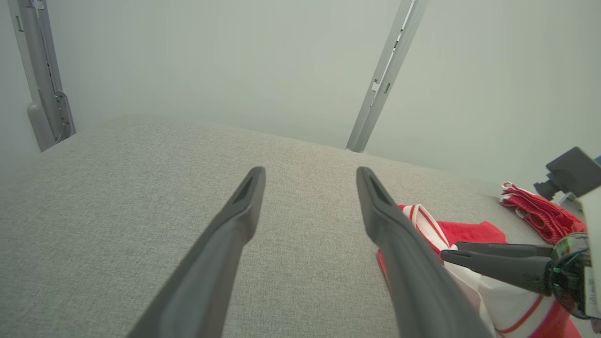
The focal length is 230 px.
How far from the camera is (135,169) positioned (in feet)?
1.000

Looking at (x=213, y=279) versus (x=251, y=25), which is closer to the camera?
(x=213, y=279)

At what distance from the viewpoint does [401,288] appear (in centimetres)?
6.2

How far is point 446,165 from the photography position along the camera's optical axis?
2.985ft

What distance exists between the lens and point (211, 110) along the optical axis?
76.6 centimetres

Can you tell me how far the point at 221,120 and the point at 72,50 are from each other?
18.73 inches

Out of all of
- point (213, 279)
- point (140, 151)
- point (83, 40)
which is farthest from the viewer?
point (83, 40)

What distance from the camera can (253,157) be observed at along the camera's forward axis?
0.394 meters

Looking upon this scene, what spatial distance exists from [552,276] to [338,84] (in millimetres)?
683

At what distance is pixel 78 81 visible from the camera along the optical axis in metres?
0.691

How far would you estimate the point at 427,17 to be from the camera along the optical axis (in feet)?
2.168

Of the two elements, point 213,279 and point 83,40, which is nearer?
point 213,279

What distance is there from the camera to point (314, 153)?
1.539 ft

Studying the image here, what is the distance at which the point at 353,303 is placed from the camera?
22.3cm

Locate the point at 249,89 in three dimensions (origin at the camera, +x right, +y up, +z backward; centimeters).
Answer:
(-16.7, 23.1, -73.8)

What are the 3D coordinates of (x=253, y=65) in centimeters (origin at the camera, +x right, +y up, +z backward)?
(-14.4, 29.5, -70.1)

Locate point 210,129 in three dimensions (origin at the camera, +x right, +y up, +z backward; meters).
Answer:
(-0.184, 0.064, -0.462)

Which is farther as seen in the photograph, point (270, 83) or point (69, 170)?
point (270, 83)

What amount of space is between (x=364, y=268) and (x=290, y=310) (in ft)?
0.319

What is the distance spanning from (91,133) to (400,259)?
19.55 inches

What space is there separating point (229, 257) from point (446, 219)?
1.313 feet

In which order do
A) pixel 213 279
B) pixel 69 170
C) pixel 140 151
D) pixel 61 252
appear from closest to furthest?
pixel 213 279, pixel 61 252, pixel 69 170, pixel 140 151

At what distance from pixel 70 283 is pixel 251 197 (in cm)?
21.7
